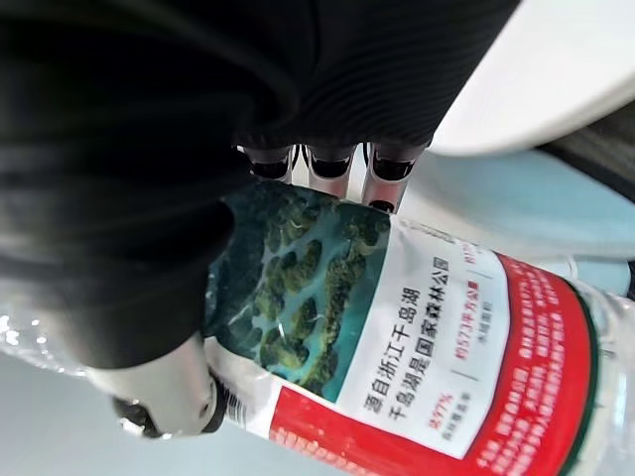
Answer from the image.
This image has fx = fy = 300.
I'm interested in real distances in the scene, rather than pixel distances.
- I'm wondering how far point column 134, row 422 is from point column 571, row 373.
- 10.9cm
- I'd like the distance from the camera to point column 447, row 250.
- 9.1cm
- From this vantage point, how far off is point column 215, row 377?
- 8.5cm
